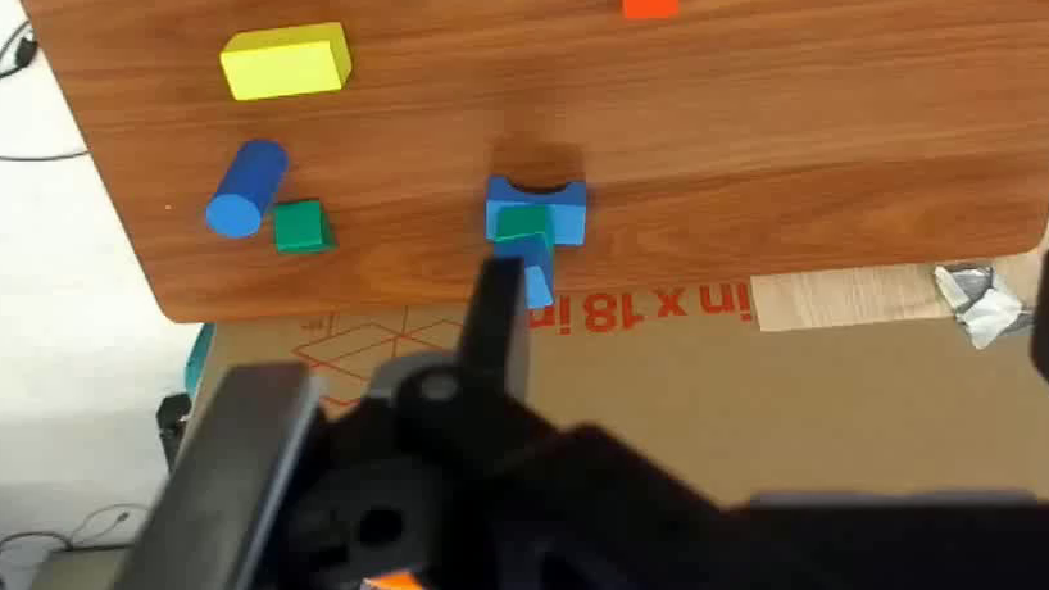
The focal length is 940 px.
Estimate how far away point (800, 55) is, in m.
0.542
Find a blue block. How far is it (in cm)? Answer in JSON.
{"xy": [248, 190], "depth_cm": 52.5}
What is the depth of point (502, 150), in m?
0.575
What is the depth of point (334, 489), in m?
0.109
